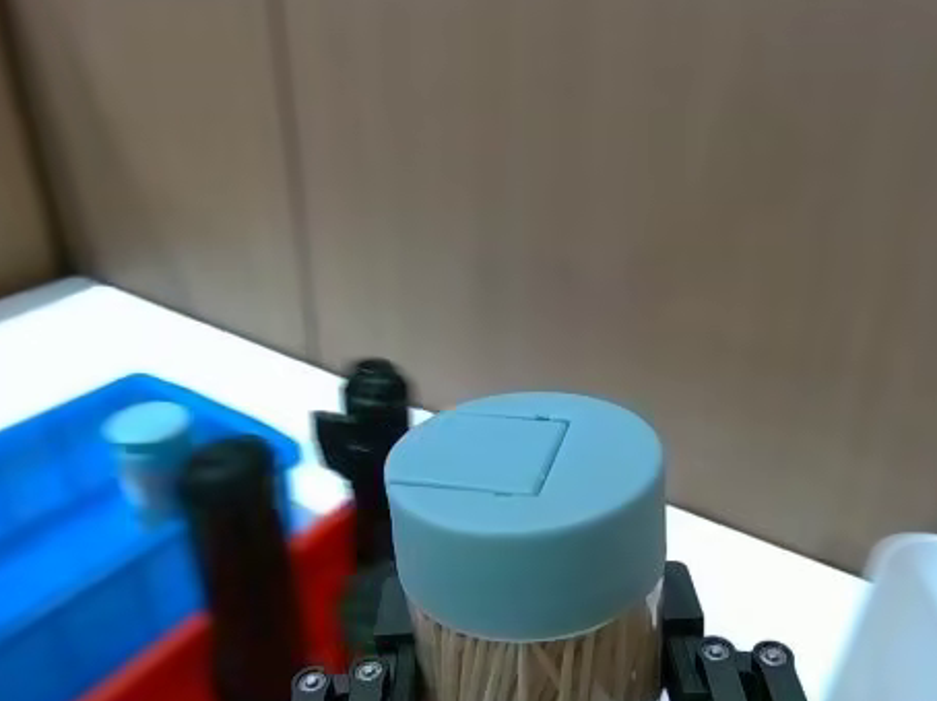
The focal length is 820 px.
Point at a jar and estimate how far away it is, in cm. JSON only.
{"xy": [525, 493], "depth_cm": 12.1}
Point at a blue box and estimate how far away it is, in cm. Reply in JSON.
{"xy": [15, 580], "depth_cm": 49.1}
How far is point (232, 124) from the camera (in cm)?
66.6
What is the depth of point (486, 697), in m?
0.125
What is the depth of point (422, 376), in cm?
65.6
